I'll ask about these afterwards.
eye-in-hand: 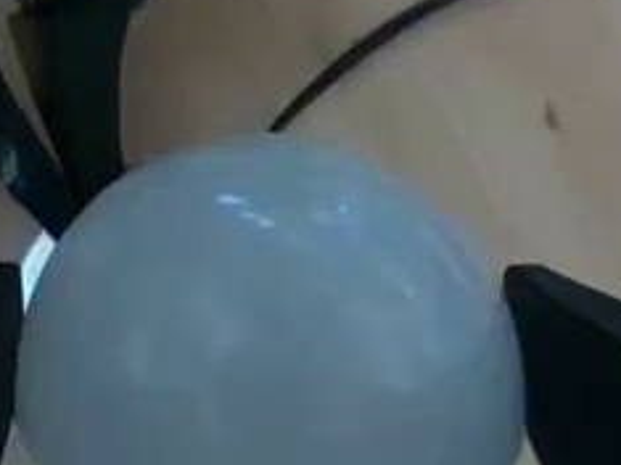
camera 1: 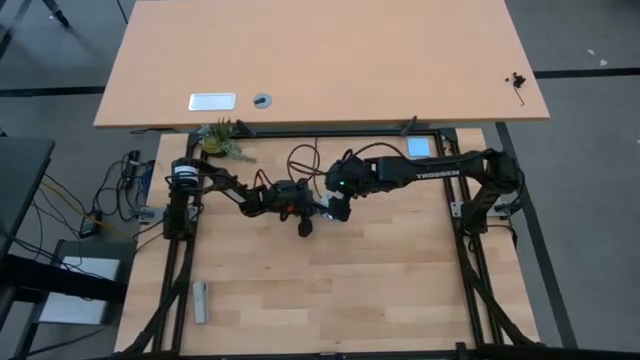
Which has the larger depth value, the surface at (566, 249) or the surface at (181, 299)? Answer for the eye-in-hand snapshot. the surface at (566, 249)
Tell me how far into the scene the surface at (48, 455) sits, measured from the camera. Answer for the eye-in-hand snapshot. around 96 mm
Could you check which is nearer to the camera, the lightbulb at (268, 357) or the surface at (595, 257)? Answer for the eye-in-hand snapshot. the lightbulb at (268, 357)
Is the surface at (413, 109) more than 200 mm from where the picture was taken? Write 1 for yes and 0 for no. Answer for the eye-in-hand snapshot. 1
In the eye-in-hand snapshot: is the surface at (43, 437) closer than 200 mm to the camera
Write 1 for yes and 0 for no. 1
